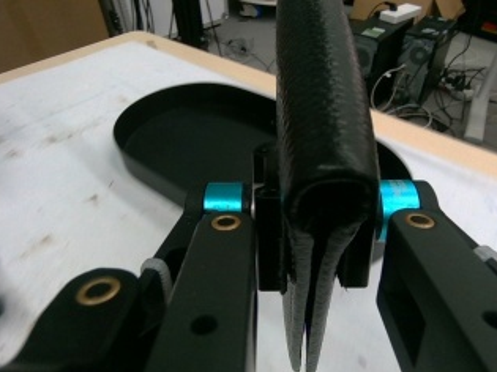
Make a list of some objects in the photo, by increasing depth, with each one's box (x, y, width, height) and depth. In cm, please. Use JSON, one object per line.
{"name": "black oval tray", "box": [114, 84, 296, 121], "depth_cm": 36.0}
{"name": "black computer tower", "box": [349, 17, 64, 85], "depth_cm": 136.9}
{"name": "black computer tower", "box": [394, 16, 62, 88], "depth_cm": 144.3}

